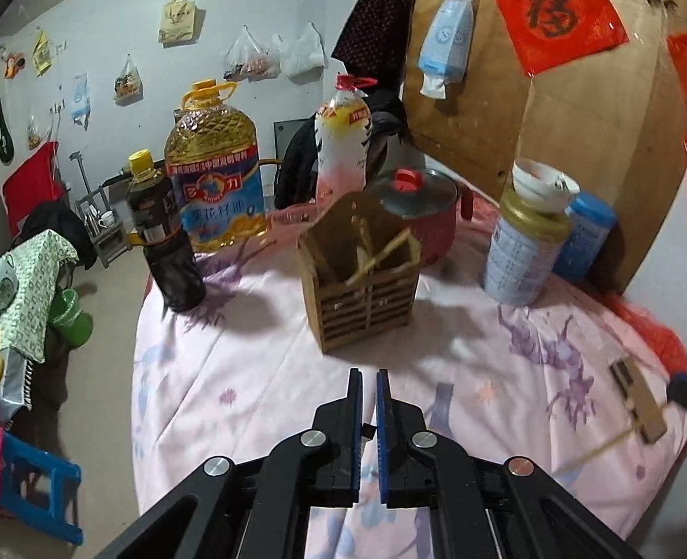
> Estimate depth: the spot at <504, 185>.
~78.5 centimetres
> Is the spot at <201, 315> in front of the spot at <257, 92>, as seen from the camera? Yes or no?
yes
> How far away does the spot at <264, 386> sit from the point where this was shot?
~38.3 centimetres
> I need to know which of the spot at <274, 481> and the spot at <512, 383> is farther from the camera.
the spot at <512, 383>
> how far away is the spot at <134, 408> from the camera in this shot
~34.4 centimetres
